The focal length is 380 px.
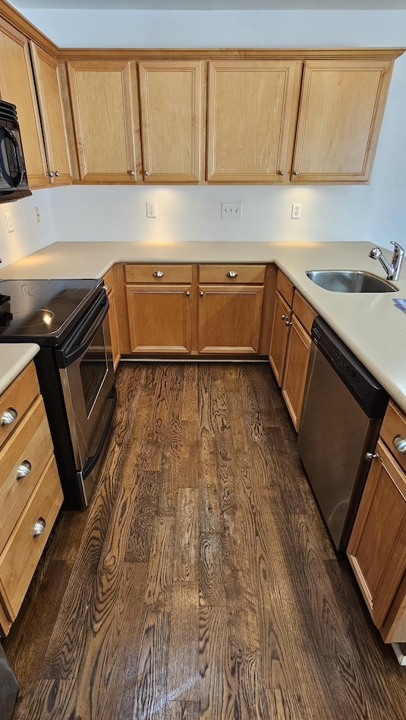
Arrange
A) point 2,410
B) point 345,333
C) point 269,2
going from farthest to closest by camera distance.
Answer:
point 269,2 → point 345,333 → point 2,410

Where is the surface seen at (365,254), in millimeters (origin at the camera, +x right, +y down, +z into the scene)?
(1101, -726, 2561)

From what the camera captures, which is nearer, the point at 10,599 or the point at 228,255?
the point at 10,599

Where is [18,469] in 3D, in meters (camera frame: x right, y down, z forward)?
(-0.60, 0.35, 1.23)

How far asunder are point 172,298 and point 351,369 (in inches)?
63.2

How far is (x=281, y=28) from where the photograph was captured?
7.82 feet

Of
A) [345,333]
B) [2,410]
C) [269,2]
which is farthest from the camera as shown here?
[269,2]

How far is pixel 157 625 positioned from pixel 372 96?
3.01 metres

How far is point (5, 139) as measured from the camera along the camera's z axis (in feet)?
4.89

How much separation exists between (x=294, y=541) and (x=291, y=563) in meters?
0.10

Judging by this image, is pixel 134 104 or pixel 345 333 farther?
pixel 134 104

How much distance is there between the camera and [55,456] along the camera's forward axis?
5.22 feet

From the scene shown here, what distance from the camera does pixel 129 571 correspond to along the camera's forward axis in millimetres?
1547

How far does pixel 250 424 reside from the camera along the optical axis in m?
2.35

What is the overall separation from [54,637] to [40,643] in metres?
0.04

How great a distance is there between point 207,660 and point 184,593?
0.23 metres

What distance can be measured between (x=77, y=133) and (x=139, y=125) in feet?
1.36

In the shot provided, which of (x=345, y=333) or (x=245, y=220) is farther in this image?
(x=245, y=220)

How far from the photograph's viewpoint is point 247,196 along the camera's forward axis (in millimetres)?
2810

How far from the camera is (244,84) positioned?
227 cm

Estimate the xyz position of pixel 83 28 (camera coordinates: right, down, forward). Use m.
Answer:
(-0.79, -2.20, 2.34)

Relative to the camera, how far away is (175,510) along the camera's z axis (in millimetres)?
1807

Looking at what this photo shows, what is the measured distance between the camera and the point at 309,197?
281 centimetres
